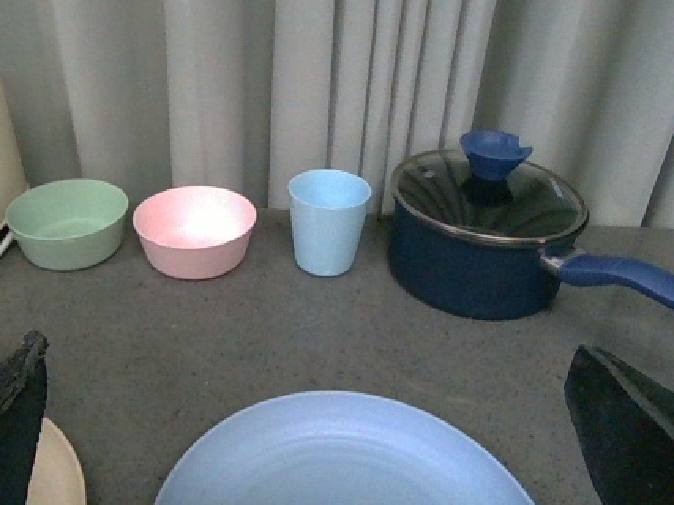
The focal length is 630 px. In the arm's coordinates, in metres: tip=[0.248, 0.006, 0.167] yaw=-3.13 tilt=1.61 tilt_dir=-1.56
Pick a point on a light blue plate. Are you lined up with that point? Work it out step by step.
Light blue plate: at (324, 491)
Where the gripper would land if it went straight down: below the image
Gap right in the image ~ 0.030 m
Gap up in the image ~ 0.189 m
Image right, in the arm's axes = (cos(yaw), sin(yaw)) = (cos(-3.13), sin(-3.13)) = (-1.000, -0.012)
Image up, in the arm's axes = (-sin(yaw), cos(yaw)) = (0.012, -1.000)
Move = gap right * image right + gap up * image up = 0.030 * (-1.000, -0.012) + 0.189 * (0.012, -1.000) = (-0.028, -0.189) m
New position = tip + move = (0.248, 0.006) + (-0.028, -0.189) = (0.220, -0.183) m
Length of the move = sqrt((-0.028)**2 + (-0.189)**2) = 0.191 m
Lined up (within 0.02 m)? 0.191 >= 0.02, so no
